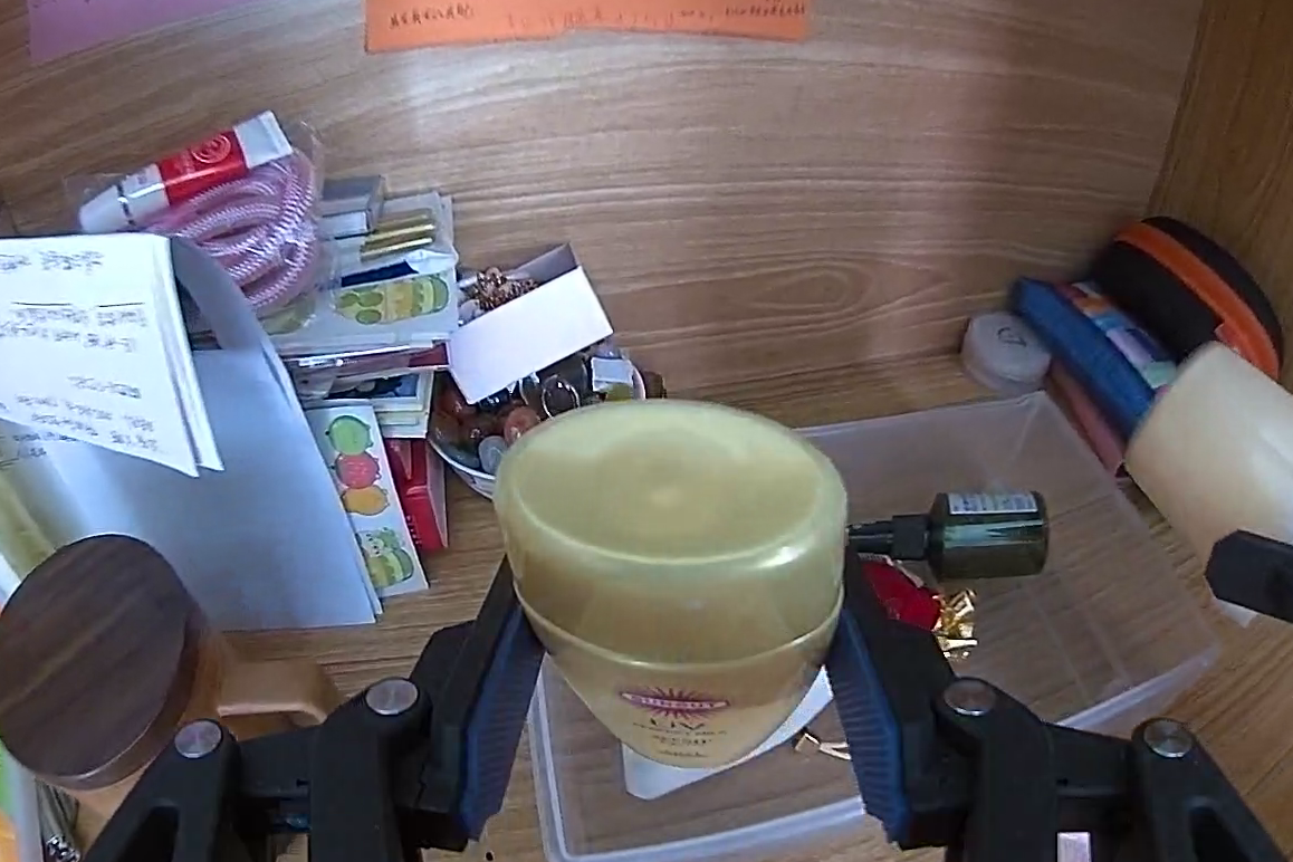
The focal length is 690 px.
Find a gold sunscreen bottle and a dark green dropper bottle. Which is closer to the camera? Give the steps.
Gold sunscreen bottle: at (674, 520), depth ~ 9.0 cm
Dark green dropper bottle: at (982, 534), depth ~ 28.5 cm
Comparison: 9.0 < 28.5
Answer: gold sunscreen bottle
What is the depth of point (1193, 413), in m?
0.154
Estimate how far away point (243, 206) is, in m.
0.210
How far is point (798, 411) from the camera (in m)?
0.413
